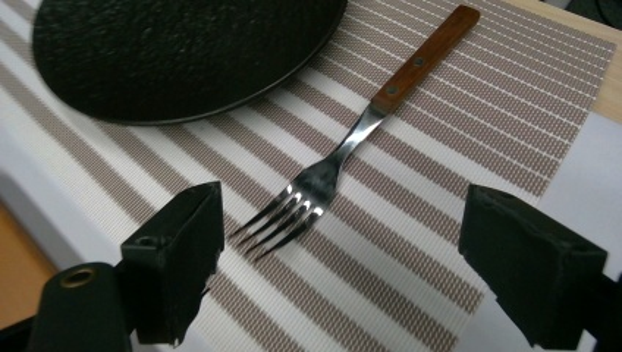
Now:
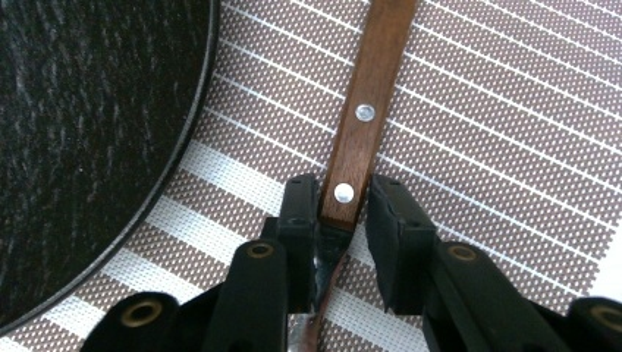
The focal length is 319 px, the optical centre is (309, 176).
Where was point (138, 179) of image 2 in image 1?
[296, 65]
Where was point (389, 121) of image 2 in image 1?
[433, 77]
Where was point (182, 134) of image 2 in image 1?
[325, 46]
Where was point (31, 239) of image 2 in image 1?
[230, 88]
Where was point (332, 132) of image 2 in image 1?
[398, 78]
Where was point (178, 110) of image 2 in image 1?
[323, 40]
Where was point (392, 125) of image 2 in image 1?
[434, 79]
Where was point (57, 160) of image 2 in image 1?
[249, 61]
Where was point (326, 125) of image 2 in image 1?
[395, 74]
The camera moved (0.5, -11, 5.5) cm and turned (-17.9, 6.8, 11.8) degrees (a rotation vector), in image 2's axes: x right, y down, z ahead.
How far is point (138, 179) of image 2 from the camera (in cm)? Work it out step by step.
In image 1: (296, 65)
Lens distortion: small
With the camera's turn undone = (296, 65) rotated by (17.9, -6.8, -11.8) degrees = (213, -57)
Parallax in y = -57 - 179 = -236 px
Pixels from centre = -57 - 176 = -233 px
Depth = (focal length * move down - pixels from centre * move ahead) / parallax = (319 * (-11) - (-233) * 5.5) / (-236) = (-3509 - (-1281.5)) / (-236) = -2227.5 / (-236) = 9.4 cm
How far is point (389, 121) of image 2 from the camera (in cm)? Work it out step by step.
In image 1: (433, 77)
Lens distortion: small
With the camera's turn undone = (433, 77) rotated by (17.9, -6.8, -11.8) degrees = (372, -66)
Parallax in y = -66 - 121 = -187 px
Pixels from centre = -66 - 176 = -242 px
Depth = (focal length * move down - pixels from centre * move ahead) / parallax = (319 * (-11) - (-242) * 5.5) / (-187) = (-3509 - (-1331)) / (-187) = -2178 / (-187) = 11.6 cm
